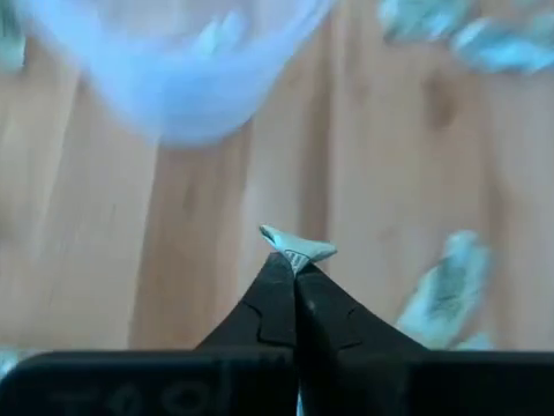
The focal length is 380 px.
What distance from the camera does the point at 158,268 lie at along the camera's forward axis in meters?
0.164

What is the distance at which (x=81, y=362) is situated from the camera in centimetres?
3.4

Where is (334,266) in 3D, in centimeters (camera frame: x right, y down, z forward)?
(2.7, 2.8, 18.1)

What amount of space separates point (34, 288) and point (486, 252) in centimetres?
21.8

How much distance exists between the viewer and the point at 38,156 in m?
0.165

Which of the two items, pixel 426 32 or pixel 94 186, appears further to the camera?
pixel 426 32

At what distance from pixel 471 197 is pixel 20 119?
0.757ft

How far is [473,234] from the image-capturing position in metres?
0.201

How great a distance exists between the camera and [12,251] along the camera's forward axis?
0.502 ft

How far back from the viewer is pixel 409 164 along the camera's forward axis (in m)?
0.204

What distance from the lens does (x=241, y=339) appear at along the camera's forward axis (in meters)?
0.061

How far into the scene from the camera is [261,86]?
7.73 inches

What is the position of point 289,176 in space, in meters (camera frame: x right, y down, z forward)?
(0.006, -0.016, 0.188)

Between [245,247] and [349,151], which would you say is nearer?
[245,247]

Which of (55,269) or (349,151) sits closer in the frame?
(55,269)

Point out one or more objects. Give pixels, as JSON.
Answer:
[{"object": "paper", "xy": [301, 245]}]

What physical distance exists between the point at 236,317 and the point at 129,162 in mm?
127

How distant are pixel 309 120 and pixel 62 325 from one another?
0.150m
